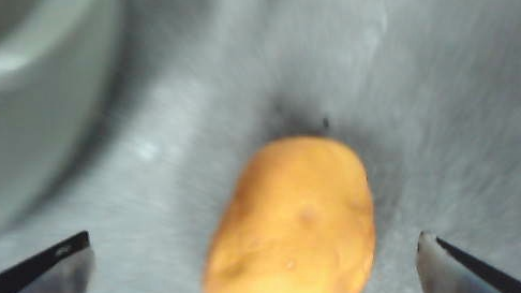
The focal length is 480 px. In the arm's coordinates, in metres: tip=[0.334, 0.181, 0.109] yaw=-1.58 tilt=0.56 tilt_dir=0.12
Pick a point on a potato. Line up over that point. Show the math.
Potato: at (292, 248)
Where the gripper would land: (263, 244)
Offset right in the image ≈ 0.010 m
Offset up in the image ≈ -0.001 m
Image right, in the arm's axes = (cos(yaw), sin(yaw)) = (cos(-1.58), sin(-1.58)) = (-0.009, -1.000)
Image up, in the arm's axes = (-sin(yaw), cos(yaw)) = (1.000, -0.009)
Move = offset right * image right + offset up * image up = 0.010 * (-0.009, -1.000) + (-0.001) * (1.000, -0.009) = (-0.001, -0.010) m
Goal = tip + move = (0.334, 0.181) + (-0.001, -0.010) = (0.333, 0.171) m
Distance to move = sqrt((-0.001)^2 + (-0.010)^2) = 0.010 m
Lined up before moving (within 0.02 m)? 0.010 < 0.02, so yes
